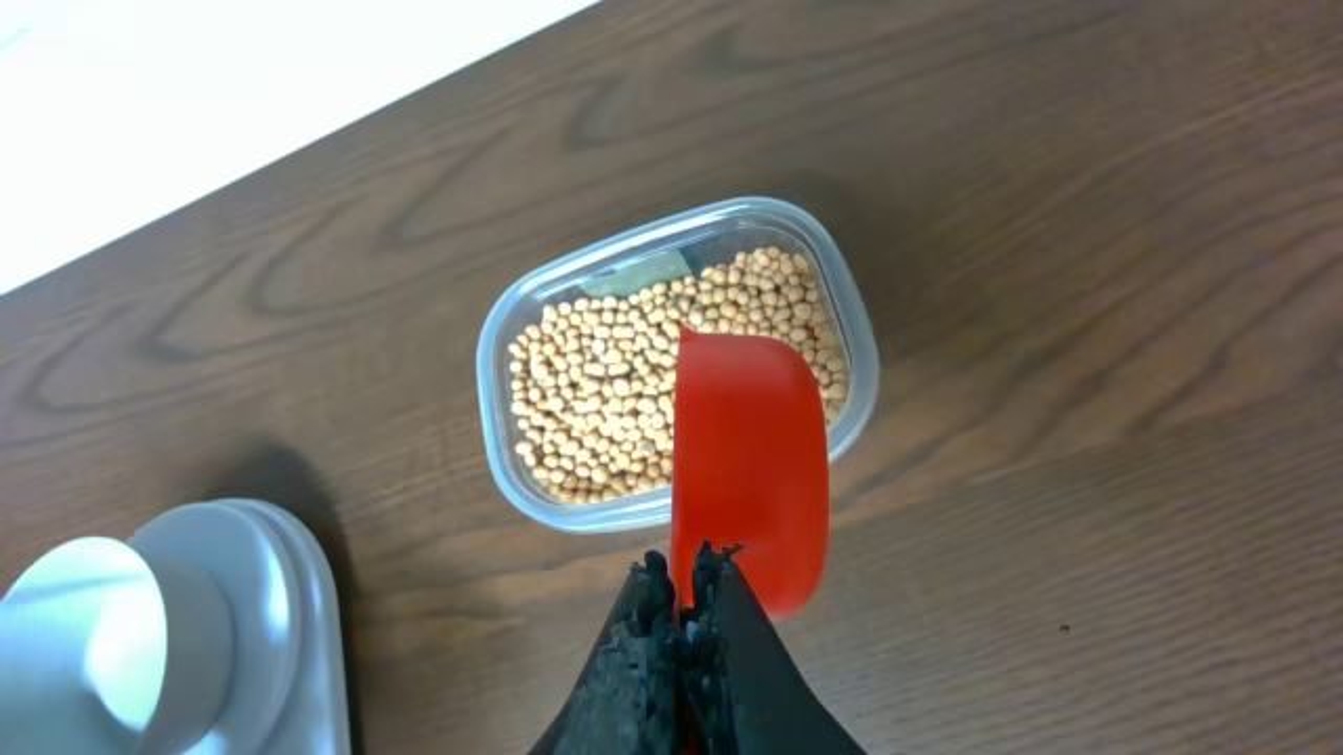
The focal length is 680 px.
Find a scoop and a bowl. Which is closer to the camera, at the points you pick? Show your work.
Scoop: at (748, 458), depth ≈ 11.3 cm
Bowl: at (693, 240), depth ≈ 29.4 cm
Compare the depths: 11.3 < 29.4
Answer: scoop
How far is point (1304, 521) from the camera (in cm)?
25.4
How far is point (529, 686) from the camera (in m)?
0.32
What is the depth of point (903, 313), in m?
0.32
